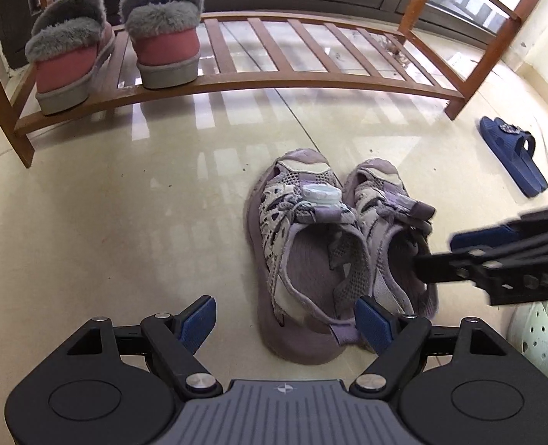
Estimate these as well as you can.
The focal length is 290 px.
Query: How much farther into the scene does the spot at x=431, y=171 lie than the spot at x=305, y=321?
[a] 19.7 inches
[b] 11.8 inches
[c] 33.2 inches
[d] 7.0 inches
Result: [d]
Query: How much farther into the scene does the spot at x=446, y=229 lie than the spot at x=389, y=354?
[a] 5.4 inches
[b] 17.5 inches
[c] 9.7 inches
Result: [c]
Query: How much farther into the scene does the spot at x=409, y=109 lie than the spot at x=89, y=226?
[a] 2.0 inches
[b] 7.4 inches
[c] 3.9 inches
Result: [b]
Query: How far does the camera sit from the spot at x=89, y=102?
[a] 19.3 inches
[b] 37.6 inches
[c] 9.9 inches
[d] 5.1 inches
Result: [c]
